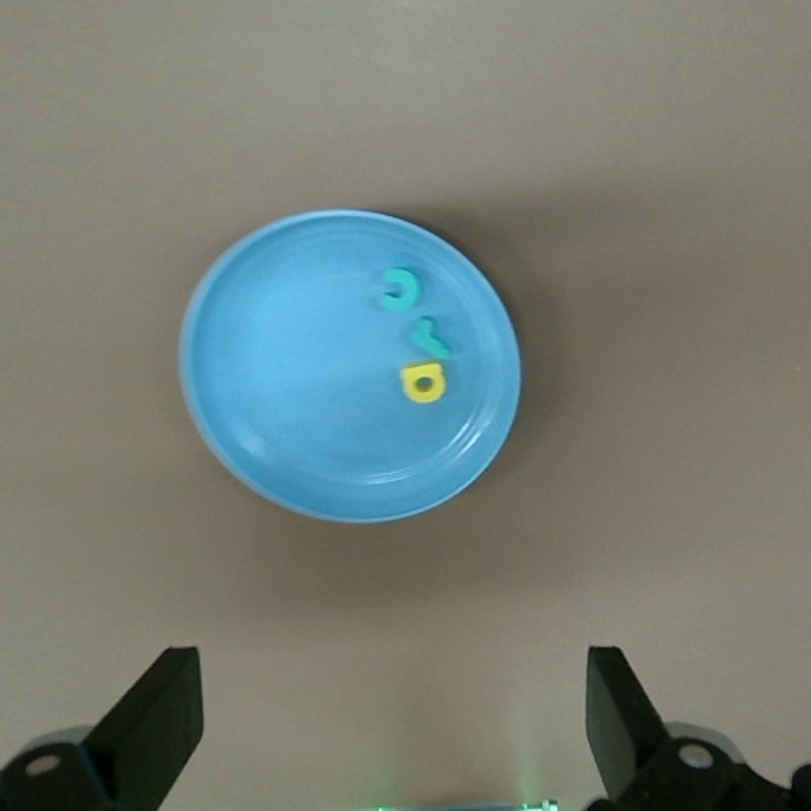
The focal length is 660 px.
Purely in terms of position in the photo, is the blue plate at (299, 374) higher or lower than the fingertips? higher
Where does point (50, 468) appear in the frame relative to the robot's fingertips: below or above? above
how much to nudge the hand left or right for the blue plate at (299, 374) left by 3.0 inches
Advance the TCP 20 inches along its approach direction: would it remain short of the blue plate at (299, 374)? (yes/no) no
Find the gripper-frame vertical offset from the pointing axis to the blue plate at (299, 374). up by 2.5 inches
